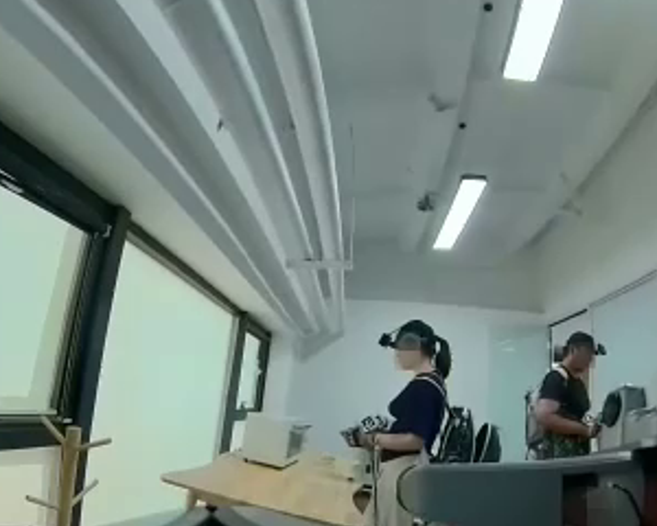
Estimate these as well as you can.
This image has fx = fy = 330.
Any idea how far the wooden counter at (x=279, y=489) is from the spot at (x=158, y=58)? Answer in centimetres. roughly 162.5 cm
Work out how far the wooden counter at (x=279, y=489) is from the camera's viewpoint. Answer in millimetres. roughly 1160 mm
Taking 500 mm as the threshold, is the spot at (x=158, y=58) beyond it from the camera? yep
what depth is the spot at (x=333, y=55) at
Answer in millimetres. roughly 2320 mm
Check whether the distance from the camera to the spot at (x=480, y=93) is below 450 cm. yep
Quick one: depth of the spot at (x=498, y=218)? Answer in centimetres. roughly 432.2 cm
